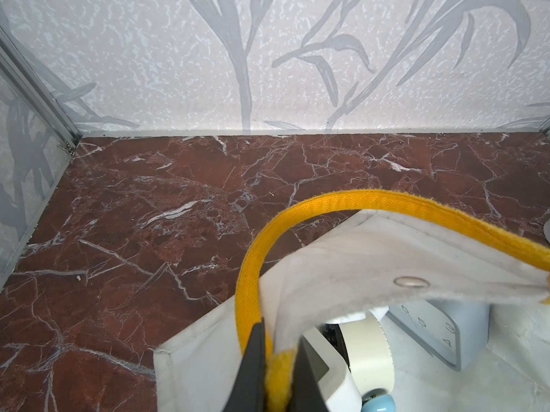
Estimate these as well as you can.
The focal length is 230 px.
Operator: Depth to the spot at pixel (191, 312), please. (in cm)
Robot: 32.5 centimetres
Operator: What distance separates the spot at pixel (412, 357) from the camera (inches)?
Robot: 11.0 inches
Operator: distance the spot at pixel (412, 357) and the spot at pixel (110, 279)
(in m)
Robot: 0.420 metres
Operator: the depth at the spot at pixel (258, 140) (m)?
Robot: 0.513 metres
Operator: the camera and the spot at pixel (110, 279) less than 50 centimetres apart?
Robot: Yes
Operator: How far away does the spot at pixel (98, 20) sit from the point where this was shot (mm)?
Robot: 373 millimetres
